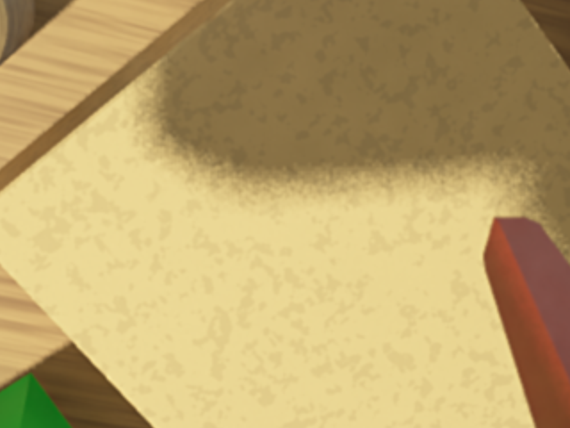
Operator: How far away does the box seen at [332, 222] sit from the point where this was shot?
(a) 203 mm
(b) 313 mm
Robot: a
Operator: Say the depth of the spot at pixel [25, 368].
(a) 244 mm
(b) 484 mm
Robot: a
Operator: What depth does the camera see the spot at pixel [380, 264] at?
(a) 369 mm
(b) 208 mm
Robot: b
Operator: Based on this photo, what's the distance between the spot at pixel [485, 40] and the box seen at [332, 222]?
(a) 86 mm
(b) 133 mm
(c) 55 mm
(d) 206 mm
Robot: c
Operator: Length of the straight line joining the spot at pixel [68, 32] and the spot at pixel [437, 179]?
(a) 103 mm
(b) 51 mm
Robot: a
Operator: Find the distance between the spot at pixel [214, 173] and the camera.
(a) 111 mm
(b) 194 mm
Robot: b
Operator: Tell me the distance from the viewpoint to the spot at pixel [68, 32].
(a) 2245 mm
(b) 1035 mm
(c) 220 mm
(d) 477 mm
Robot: c
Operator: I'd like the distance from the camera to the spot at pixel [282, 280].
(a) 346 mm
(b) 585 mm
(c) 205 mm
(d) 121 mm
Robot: c
